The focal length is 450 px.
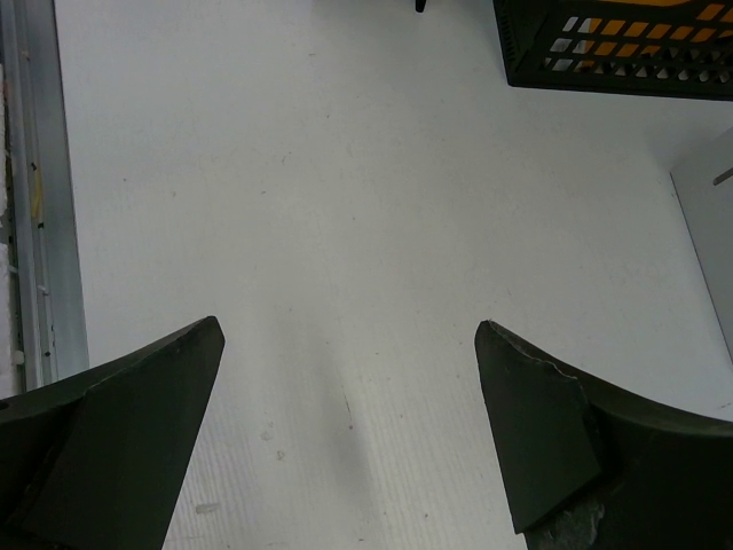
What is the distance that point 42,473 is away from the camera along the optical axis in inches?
2.71

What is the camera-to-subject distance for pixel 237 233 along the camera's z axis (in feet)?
1.081

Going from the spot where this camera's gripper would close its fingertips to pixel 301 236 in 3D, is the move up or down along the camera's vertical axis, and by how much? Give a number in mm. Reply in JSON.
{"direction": "up", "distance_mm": 50}

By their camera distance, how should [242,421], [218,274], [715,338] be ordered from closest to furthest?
1. [242,421]
2. [218,274]
3. [715,338]

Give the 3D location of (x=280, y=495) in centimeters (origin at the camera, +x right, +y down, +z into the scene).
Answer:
(-5.3, 13.1, 27.3)

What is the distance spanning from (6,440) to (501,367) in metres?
0.109

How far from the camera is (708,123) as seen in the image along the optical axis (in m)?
0.432

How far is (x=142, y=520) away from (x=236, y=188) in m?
0.277

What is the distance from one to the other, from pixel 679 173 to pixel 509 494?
394 millimetres

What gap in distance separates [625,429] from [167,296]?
0.979 ft

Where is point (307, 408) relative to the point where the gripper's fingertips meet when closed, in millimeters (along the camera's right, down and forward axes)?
(-33, 67, 146)

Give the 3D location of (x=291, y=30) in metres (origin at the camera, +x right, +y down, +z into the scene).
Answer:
(-0.068, -0.226, 0.401)

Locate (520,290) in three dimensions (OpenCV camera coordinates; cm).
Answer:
(11.8, 0.7, 34.5)

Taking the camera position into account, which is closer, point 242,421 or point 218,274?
point 242,421

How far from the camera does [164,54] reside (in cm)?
37.4

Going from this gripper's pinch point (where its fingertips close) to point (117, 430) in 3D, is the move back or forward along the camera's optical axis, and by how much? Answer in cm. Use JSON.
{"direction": "back", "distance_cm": 6.0}

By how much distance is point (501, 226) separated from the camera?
36.2 centimetres

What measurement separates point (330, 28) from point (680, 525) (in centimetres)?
44.5

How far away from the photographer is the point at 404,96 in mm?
393

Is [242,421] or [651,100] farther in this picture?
[651,100]

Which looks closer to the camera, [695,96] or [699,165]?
[699,165]

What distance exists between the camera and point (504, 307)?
0.338 m

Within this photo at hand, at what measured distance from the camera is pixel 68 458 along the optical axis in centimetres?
7.5

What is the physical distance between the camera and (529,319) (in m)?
0.338

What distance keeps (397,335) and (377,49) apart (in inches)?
10.41

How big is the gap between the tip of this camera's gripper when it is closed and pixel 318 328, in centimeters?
16.8

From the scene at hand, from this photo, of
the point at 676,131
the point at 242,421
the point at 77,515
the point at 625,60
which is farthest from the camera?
the point at 676,131
